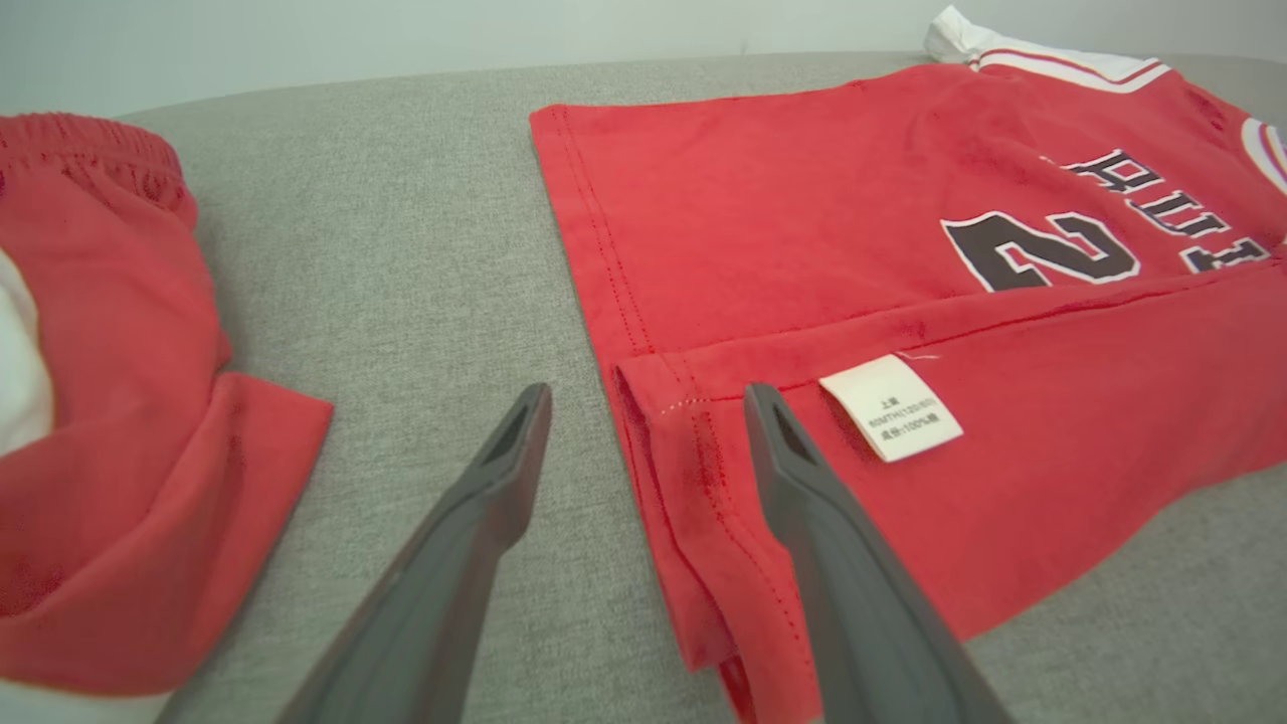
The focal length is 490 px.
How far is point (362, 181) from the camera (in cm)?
19.4
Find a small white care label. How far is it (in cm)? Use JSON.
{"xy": [905, 420], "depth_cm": 13.0}
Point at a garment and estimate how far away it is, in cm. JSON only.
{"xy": [962, 214], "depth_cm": 18.8}
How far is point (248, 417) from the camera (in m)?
0.125
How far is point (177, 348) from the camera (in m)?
0.121
